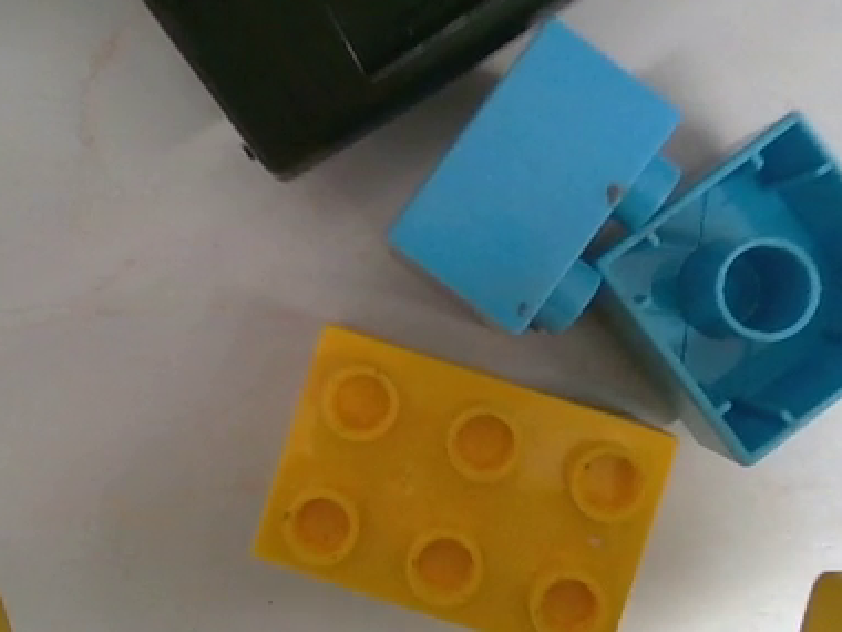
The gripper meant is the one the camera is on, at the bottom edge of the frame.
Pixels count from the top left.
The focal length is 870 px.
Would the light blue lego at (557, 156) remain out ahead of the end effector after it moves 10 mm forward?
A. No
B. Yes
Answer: B
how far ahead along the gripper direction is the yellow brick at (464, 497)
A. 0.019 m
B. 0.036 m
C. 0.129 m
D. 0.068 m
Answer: A
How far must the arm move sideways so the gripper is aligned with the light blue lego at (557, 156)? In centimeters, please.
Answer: 1.7 cm right
